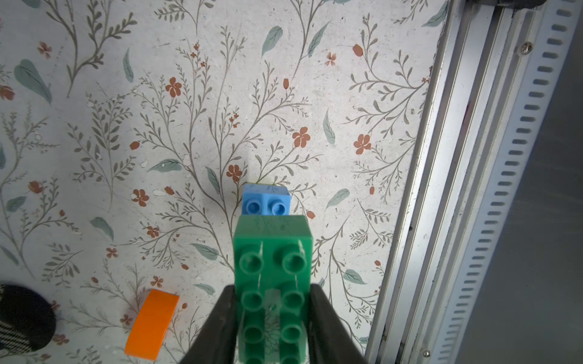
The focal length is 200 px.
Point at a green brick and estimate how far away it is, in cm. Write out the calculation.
Location: (272, 241)
Edge pixels: (235, 289), (309, 289)
Apparent size = 309 - 235 = 74 px
Actual size ≈ 2.8 cm
Distance = focal length · actual size / apparent size = 200 · 2.8 / 74 = 7.6 cm
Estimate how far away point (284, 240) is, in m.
0.07
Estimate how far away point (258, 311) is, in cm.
7.9
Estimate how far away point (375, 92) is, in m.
0.19
